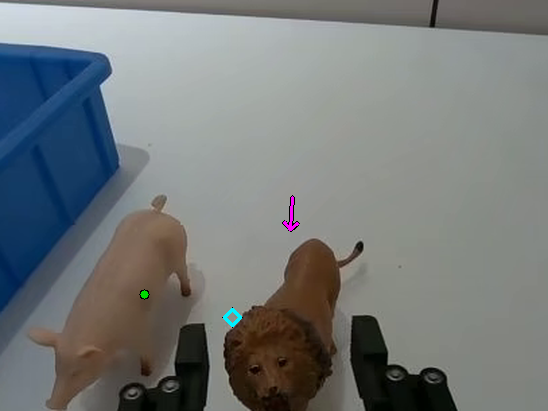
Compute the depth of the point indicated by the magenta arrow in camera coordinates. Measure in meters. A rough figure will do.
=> 0.29 m.
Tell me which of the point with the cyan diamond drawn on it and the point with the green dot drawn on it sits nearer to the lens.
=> The point with the green dot drawn on it.
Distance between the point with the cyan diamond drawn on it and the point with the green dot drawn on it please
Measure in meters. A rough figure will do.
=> 0.05 m.
